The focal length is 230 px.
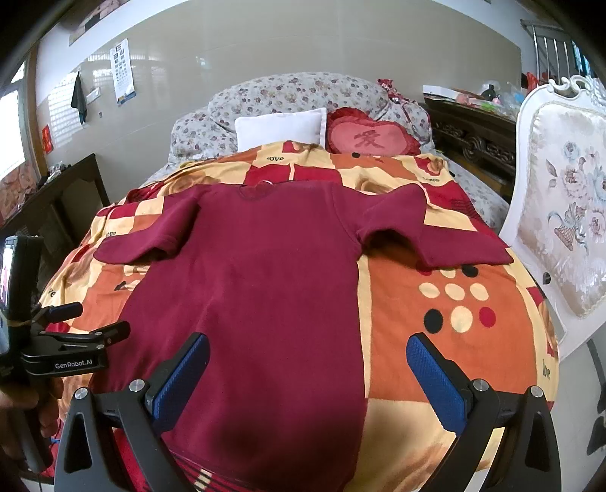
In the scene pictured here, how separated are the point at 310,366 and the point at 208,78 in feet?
4.992

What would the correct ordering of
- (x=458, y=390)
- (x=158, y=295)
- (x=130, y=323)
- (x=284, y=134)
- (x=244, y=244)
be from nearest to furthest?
(x=458, y=390) < (x=130, y=323) < (x=158, y=295) < (x=244, y=244) < (x=284, y=134)

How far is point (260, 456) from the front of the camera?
0.149m

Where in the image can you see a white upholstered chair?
[561, 227]

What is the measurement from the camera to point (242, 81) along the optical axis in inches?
38.82

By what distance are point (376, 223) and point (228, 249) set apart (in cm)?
23.3

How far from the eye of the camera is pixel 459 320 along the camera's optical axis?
25.1 centimetres

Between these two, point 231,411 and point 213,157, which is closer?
point 231,411

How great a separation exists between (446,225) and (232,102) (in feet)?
3.467

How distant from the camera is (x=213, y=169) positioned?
1.919ft

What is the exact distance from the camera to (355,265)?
32.3cm

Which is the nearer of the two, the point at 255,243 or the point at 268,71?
the point at 255,243

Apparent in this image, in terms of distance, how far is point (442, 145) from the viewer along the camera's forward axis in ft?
3.398

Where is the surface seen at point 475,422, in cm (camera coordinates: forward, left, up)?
(4.4, -5.1, -4.6)

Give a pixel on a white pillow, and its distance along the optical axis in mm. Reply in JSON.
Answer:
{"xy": [280, 127], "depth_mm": 864}

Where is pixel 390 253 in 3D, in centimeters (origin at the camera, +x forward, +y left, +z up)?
(35.7, -13.8, 2.3)

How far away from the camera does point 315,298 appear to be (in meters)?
0.287

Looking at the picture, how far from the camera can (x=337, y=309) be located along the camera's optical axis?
10.73 inches

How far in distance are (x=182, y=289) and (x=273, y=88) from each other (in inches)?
40.16
